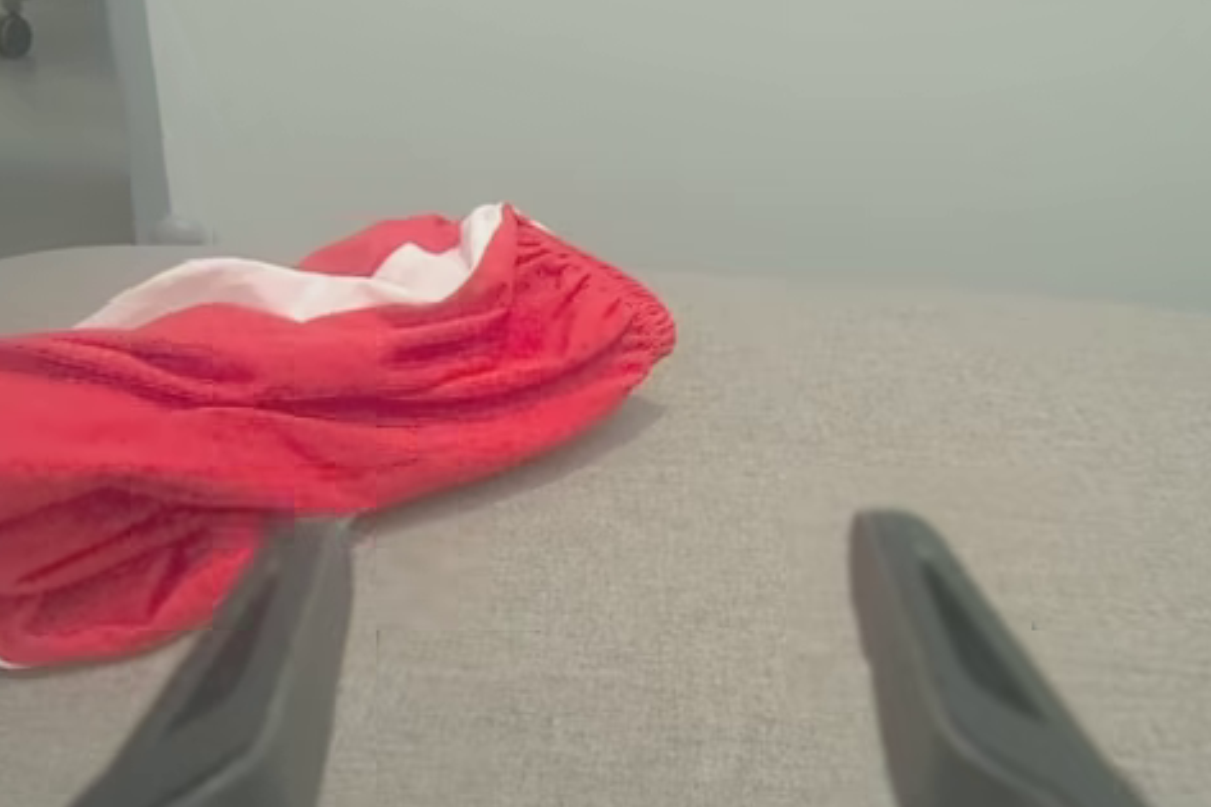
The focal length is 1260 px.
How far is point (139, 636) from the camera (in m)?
0.317
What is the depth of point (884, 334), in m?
0.502
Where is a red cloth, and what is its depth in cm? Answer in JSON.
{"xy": [47, 477], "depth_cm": 28.8}
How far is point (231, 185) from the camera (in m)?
0.891
